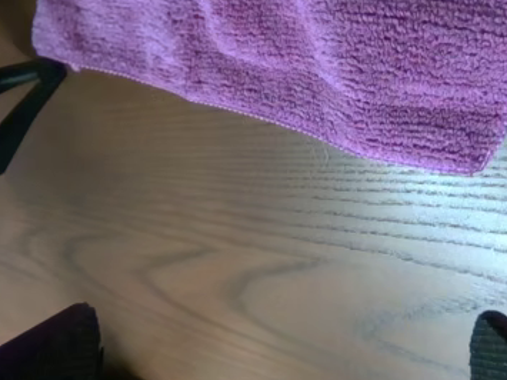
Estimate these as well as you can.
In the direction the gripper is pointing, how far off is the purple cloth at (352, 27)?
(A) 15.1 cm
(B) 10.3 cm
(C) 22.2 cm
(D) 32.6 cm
B
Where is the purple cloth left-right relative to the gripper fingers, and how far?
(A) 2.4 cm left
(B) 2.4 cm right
B
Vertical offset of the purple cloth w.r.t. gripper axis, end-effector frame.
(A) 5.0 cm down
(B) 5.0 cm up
B
